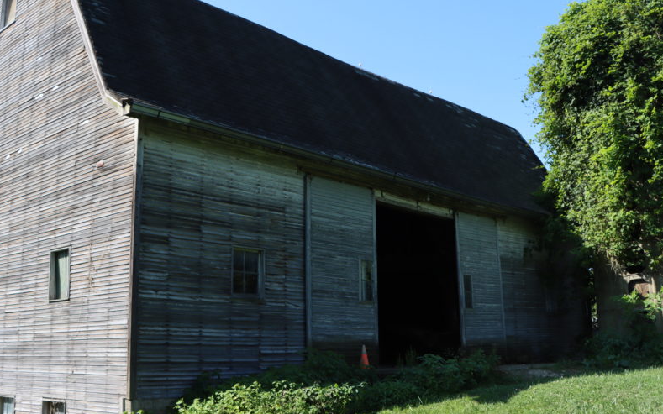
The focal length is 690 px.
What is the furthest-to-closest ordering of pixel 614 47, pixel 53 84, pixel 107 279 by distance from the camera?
pixel 614 47
pixel 53 84
pixel 107 279

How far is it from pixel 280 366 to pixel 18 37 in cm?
958

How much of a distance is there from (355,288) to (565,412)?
6.08 m

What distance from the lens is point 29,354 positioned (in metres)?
13.1

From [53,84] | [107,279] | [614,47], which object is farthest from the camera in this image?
[614,47]

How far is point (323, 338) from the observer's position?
46.2ft

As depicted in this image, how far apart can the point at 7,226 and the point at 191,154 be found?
16.0ft

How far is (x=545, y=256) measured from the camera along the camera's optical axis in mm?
21329

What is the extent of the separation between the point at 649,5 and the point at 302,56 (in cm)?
932

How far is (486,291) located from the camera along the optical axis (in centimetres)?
1879

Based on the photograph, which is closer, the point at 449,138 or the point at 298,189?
the point at 298,189

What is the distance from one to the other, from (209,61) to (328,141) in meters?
3.10

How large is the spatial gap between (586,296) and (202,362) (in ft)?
46.2

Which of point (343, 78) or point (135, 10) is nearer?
point (135, 10)

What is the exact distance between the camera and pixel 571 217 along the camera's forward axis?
64.5 feet

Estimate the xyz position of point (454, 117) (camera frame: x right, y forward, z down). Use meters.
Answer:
(4.32, 24.56, -3.18)

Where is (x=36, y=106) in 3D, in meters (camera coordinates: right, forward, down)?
(-6.23, 14.41, -2.13)

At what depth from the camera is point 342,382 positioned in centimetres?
1238

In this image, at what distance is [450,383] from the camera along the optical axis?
12933 mm

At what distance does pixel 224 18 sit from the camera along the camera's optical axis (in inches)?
693

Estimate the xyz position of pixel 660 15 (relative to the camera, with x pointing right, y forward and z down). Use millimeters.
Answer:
(8643, 18363, -5036)

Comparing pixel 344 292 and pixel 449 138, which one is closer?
pixel 344 292

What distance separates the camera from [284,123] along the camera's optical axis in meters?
14.5
